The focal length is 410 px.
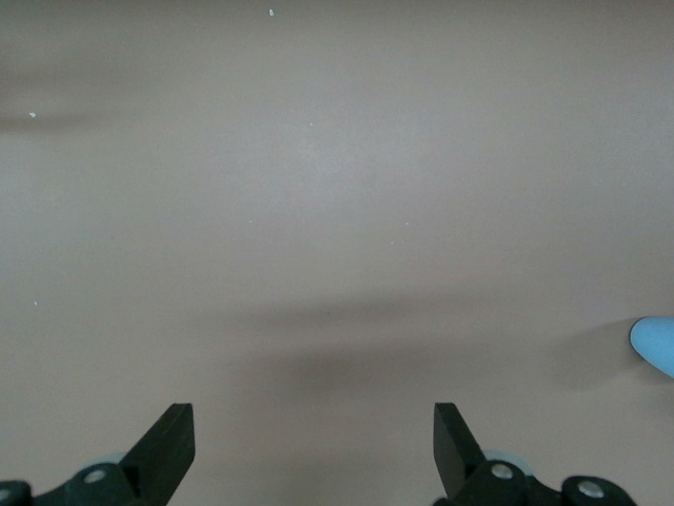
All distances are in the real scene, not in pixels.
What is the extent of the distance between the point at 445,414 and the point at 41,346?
0.603 meters

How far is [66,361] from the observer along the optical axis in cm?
54.8

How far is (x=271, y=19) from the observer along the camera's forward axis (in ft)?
1.624

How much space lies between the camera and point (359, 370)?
0.545 m

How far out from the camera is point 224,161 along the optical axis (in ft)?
1.690

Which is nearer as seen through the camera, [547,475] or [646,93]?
[646,93]

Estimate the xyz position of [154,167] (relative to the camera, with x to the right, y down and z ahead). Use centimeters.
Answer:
(-23.7, -11.5, 51.7)

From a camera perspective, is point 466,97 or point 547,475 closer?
point 466,97

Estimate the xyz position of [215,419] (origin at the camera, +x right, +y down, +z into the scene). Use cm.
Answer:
(-17.1, 22.0, 55.5)

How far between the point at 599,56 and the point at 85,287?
716 millimetres

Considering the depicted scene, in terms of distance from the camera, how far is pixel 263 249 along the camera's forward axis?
528 millimetres

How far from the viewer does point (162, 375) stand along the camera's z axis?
21.61 inches

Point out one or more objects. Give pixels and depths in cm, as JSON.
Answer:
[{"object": "cup", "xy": [658, 342], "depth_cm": 48.1}]

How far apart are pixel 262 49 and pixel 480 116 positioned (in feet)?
0.926

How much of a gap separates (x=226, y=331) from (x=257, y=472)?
20.5 cm

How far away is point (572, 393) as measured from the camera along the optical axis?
546mm

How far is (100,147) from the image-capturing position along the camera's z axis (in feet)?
1.688
